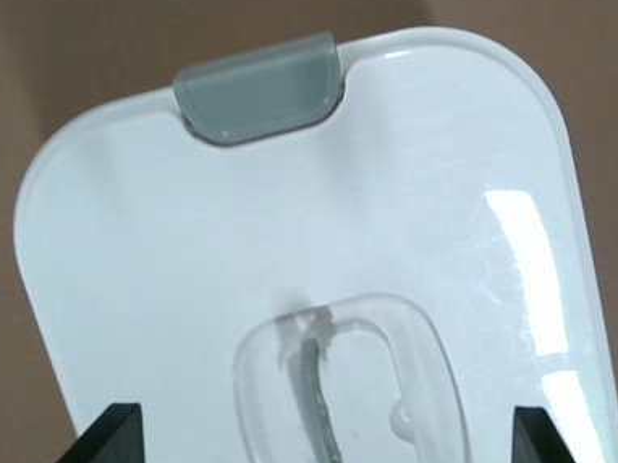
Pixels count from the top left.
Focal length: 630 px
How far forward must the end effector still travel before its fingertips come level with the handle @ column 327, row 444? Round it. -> about 11 centimetres
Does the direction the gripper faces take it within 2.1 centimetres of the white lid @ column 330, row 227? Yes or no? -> no
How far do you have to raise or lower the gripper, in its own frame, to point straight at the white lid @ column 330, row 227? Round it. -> up: 4 centimetres
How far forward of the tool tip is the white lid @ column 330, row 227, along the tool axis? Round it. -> about 10 centimetres
